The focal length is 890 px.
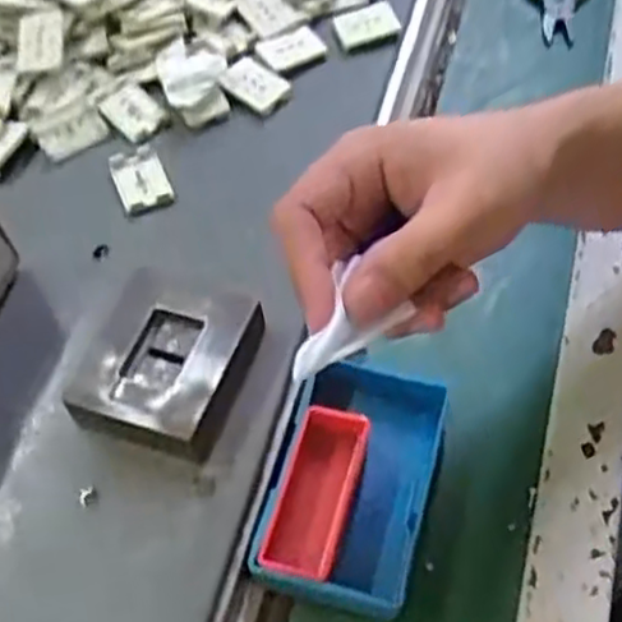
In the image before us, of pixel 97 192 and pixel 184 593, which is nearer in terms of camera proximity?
pixel 184 593

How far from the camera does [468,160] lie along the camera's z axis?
0.320 m

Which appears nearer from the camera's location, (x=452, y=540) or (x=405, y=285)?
(x=405, y=285)

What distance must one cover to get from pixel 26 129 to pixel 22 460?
203 mm

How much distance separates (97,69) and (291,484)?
0.951ft

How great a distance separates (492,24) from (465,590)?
40.6cm

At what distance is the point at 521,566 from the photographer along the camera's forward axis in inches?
16.07

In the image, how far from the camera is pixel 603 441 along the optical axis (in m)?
0.433

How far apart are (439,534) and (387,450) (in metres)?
0.048

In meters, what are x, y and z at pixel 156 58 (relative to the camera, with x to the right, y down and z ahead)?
(-0.092, -0.151, 0.550)

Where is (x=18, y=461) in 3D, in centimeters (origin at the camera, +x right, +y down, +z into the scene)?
(-13.5, 7.0, 41.4)

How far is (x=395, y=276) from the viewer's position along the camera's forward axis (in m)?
0.298

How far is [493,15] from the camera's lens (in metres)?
0.644

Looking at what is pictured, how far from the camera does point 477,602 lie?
1.306ft

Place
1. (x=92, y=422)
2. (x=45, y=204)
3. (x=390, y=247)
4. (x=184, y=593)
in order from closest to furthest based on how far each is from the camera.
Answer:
(x=390, y=247), (x=184, y=593), (x=92, y=422), (x=45, y=204)

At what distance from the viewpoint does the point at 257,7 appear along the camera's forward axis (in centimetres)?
58.6

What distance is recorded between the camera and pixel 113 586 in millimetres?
385

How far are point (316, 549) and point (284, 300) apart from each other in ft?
0.411

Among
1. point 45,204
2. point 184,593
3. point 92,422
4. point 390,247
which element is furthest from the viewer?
point 45,204

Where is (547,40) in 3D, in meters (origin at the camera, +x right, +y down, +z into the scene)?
(0.163, -0.185, 0.617)

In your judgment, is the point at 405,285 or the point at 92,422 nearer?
the point at 405,285

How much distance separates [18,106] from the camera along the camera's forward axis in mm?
541

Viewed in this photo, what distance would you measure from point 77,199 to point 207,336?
0.136m
